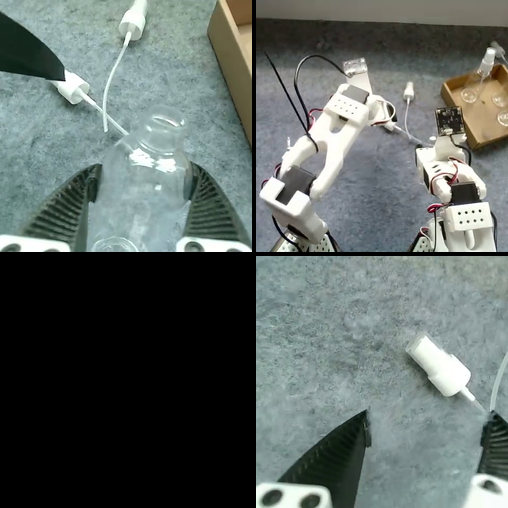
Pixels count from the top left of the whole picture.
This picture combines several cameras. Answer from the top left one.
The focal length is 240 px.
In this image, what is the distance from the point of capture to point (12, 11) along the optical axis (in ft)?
0.83

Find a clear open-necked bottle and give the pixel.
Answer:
(149, 157)

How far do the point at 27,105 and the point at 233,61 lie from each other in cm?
18.5

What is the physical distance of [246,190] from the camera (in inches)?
7.50

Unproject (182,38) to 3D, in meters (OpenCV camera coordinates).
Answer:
(0.056, -0.088, 0.237)

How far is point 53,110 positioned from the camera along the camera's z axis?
0.712 feet

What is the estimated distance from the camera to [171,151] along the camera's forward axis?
12.1 centimetres

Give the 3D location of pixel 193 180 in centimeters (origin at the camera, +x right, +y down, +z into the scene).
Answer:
(3.3, 2.7, 11.6)

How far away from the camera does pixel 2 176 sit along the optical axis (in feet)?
0.66

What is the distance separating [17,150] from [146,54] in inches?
5.84

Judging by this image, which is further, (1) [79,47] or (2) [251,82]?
(1) [79,47]

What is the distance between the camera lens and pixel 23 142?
0.21 metres

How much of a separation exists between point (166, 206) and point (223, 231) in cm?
4.6

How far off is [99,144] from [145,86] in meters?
0.07

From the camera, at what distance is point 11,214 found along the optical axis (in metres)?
0.19

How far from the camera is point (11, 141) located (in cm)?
20.9

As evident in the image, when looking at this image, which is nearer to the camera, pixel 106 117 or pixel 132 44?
pixel 106 117

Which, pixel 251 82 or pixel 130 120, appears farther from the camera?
pixel 130 120
